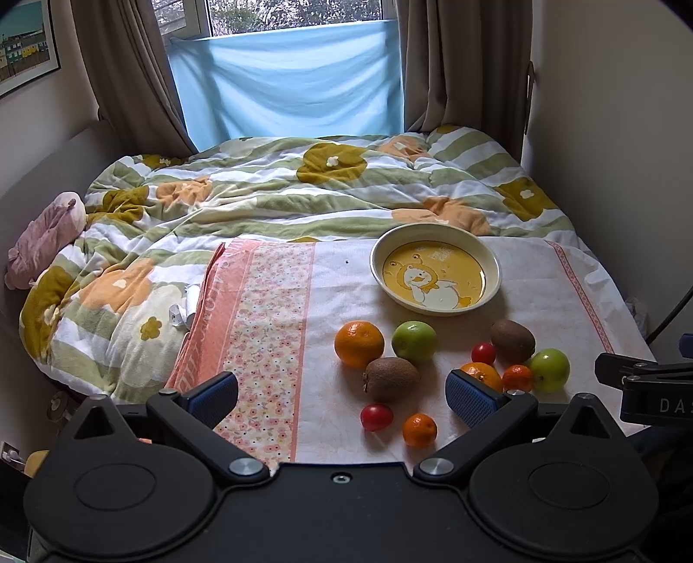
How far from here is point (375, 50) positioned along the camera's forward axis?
3.985ft

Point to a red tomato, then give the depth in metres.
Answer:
(376, 417), 0.329 metres

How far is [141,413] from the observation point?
8.5 cm

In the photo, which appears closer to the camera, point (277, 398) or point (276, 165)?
point (277, 398)

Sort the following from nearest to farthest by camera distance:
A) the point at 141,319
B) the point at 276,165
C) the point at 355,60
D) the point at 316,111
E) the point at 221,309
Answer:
the point at 221,309
the point at 141,319
the point at 276,165
the point at 355,60
the point at 316,111

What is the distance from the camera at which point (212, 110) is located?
1.42m

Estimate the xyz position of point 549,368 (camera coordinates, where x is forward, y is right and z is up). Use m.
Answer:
(0.321, 0.247, -0.080)

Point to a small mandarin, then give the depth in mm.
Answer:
(419, 430), 306 mm

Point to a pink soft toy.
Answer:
(48, 238)

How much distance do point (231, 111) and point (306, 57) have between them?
48.3cm

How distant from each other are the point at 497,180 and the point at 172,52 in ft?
5.52

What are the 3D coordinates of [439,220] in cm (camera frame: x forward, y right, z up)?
(89.5, 28.6, 23.7)

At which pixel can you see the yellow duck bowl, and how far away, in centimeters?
(434, 269), 49.7 centimeters

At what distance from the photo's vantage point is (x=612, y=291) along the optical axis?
0.40m

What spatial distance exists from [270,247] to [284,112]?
49.26 inches

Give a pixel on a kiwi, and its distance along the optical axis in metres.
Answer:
[512, 341], 0.366 metres

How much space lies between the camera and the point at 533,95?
1.08 m

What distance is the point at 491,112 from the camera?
122.7 centimetres

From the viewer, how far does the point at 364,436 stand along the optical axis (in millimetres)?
336

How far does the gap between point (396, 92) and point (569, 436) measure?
1723mm

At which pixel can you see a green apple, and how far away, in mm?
[414, 341], 366 mm

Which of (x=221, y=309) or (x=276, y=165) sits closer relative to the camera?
(x=221, y=309)

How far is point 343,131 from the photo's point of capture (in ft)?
5.00
